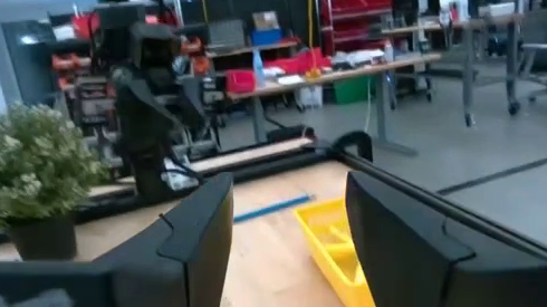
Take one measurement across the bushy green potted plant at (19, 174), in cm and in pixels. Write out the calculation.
Real size ≈ 16.1 cm
Opposite edges: (2, 228), (42, 106)
Size in the image = √((42 − 2)² + (228 − 106)²) = 128 px
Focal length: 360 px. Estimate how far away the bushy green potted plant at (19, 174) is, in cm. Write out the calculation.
Distance = focal length × real size / size in the image = 360 × 16.1 / 128 = 45.3 cm
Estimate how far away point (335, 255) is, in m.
0.411
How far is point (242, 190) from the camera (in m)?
0.656
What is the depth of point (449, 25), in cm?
337.5
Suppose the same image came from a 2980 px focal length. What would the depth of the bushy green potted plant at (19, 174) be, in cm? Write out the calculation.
Distance = focal length × real size / size in the image = 2980 × 16.1 / 128 = 374.8 cm
